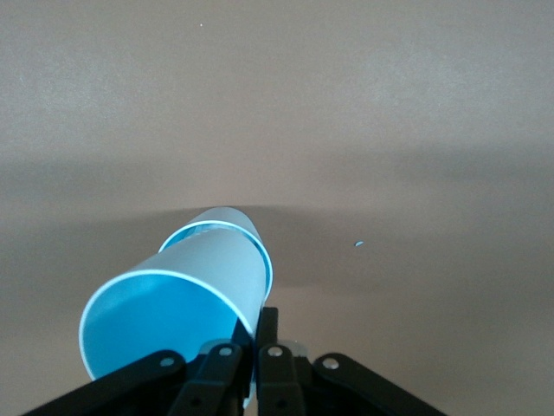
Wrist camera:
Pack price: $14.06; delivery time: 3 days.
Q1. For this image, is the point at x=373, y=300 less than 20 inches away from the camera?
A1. yes

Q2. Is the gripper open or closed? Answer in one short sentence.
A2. The gripper's fingers look closed together.

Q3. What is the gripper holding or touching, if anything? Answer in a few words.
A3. A light blue cup

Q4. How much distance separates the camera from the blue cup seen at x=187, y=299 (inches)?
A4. 8.2

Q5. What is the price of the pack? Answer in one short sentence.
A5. The pack costs $14.06.

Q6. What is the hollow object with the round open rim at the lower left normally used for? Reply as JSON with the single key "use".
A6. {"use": "holding drinks"}

